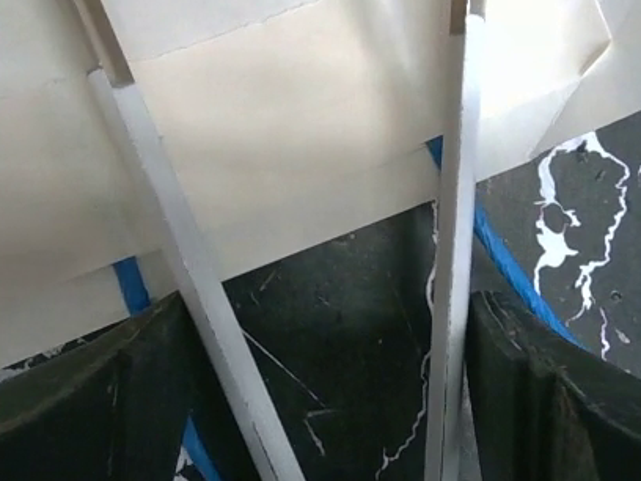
Query: The point at (266, 33) and the point at (162, 401): which is further from the camera?
Result: The point at (266, 33).
Query: Looking at this photo, what's the depth of the point at (124, 269)? No need to be exact.
Result: 0.15 m.
Query: Please tell me the depth of the point at (330, 33) as seen from the camera. No need to be exact.
Result: 0.15 m.
Query: What's the camera depth reading for the point at (388, 134)? No need to be exact.
Result: 0.15 m.
Query: Looking at this photo, what's the depth of the point at (413, 477)? No need to be exact.
Result: 0.16 m.
Query: Estimate the distance between the camera and the point at (553, 101). No need to be exact.
Result: 0.16 m.
Query: Measure how far the point at (124, 269) and the point at (388, 134) are from each other. No need to be exact.
Result: 0.07 m.
